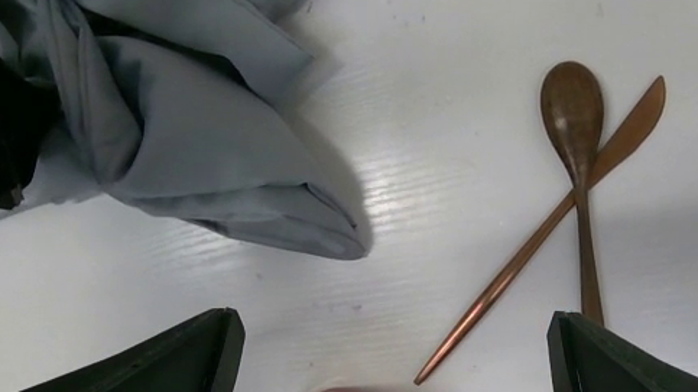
Q1. Distance between end-effector fingertips and the wooden spoon at (570, 96) in metres? Number only.
A1. 0.193

Q2. Would moving the gripper 0.1 m in its pointing direction leave it still before the copper utensil at (643, 117)?
A2. yep

Q3. The copper utensil at (643, 117) on the left side of the tool?
A3. nope

